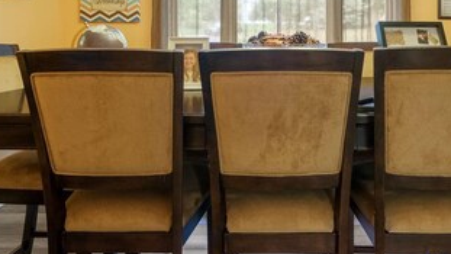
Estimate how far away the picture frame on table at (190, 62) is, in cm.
195.7
